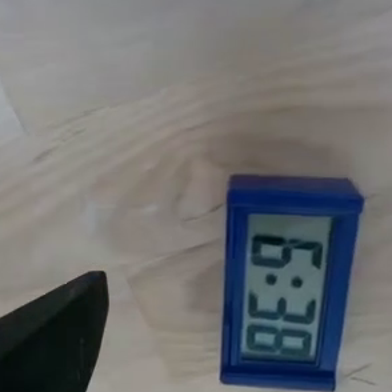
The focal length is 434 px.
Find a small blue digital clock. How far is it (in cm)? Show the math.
Pixel: (290, 285)
Opposite edges: (226, 279), (347, 286)
Size in pixels = sqrt((347 - 226)^2 + (286 - 279)^2) = 121 px
Physical size ≈ 3.6 cm
Distance = focal length * physical size / size in pixels = 434 * 3.6 / 121 = 12.9 cm
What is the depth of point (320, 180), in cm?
12.4
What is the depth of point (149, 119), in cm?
12.3
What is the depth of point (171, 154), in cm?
12.6
